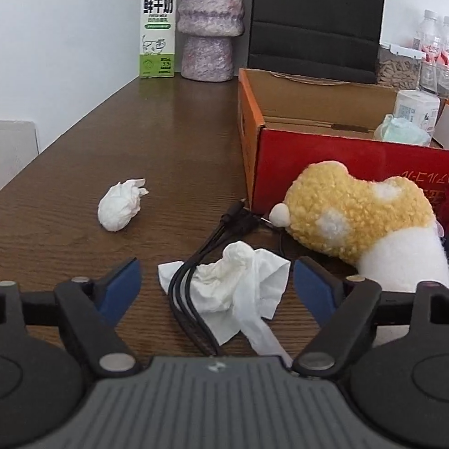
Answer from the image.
> Edge to edge, how wide is the tissue at (118,208)? Measure in centimetres.
Approx. 2.8 cm.
> Compute the real length of the tissue at (118,208). Measure in centimetres.
Approx. 4.6 cm.
> From where the camera stands, is the tissue at (118,208) or the red cardboard box at (312,111) closer?
The tissue.
